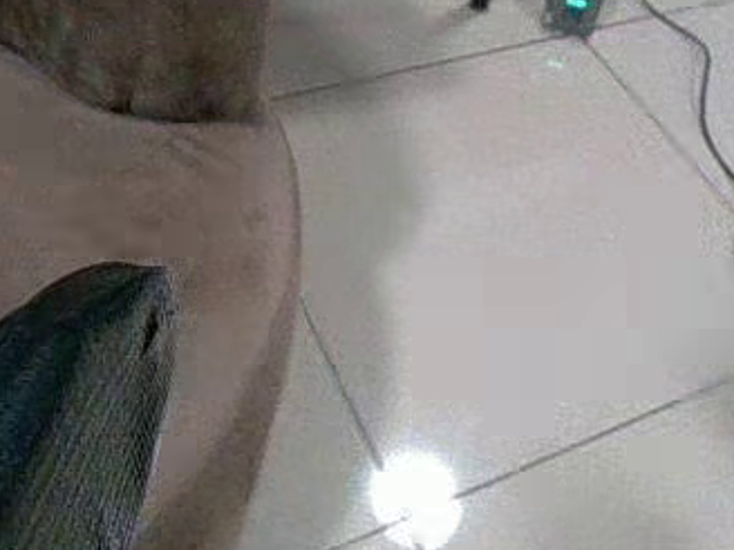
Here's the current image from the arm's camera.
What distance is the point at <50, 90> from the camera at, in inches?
It's about 24.0 in away.
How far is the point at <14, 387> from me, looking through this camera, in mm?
The point at <14, 387> sits about 71 mm away.
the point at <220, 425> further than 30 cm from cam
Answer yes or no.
Yes
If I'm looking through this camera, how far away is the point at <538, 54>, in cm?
Roughly 121.4 cm.
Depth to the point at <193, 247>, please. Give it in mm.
That's 544 mm.
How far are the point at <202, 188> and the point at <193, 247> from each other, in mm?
~48 mm
